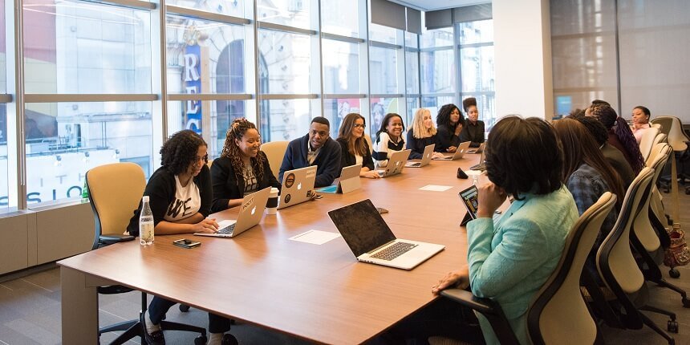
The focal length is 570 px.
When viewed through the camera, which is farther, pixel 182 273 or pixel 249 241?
pixel 249 241

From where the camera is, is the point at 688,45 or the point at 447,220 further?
the point at 688,45

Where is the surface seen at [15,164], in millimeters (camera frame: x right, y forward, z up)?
(-2608, 4523, 67)

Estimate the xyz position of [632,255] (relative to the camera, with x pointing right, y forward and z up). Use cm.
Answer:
(140, 278, -40)

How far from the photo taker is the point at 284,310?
1753mm

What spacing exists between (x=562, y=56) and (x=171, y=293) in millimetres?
8756

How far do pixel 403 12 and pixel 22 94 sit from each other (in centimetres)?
668

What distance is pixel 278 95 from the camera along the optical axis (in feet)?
23.5

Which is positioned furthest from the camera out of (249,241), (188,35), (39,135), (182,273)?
(188,35)

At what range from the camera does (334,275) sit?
82.4 inches

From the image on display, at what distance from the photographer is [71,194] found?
5.07 meters

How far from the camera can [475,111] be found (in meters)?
7.49

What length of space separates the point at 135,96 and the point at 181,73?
668 millimetres

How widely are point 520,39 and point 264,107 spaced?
407 centimetres

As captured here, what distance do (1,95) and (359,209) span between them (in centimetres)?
348

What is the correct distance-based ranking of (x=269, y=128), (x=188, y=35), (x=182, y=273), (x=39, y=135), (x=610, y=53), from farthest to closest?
(x=610, y=53) > (x=269, y=128) > (x=188, y=35) > (x=39, y=135) > (x=182, y=273)

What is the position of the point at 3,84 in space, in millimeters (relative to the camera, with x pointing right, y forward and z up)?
(-2685, 4492, 691)

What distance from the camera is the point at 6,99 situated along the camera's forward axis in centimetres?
448

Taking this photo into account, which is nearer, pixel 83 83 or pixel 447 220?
pixel 447 220

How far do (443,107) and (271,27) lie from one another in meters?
2.31

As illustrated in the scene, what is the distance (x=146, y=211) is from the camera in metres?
2.61

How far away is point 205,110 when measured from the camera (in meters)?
6.19

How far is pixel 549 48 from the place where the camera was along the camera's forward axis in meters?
9.18
